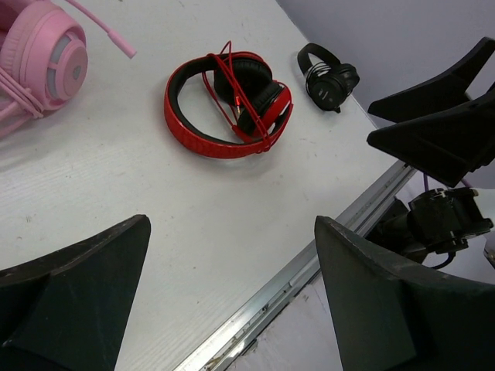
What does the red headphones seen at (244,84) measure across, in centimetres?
around 17 cm
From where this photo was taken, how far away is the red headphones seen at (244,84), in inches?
around 17 in
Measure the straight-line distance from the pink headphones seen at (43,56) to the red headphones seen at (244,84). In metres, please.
around 0.25 m
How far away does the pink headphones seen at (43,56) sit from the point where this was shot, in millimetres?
around 277 mm
